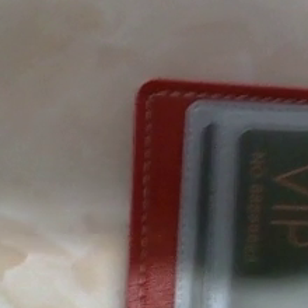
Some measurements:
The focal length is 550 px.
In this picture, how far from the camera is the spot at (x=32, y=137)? Approximately 5.3 in.
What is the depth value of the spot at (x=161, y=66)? Approximately 5.1 in.
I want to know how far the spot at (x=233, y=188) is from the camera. Approximately 5.2 in.
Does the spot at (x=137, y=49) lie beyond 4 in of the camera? Yes.
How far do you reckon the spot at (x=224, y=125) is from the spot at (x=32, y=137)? Approximately 1.8 in.
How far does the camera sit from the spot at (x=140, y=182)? Approximately 5.3 in.
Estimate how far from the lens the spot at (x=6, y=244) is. Approximately 5.5 in.
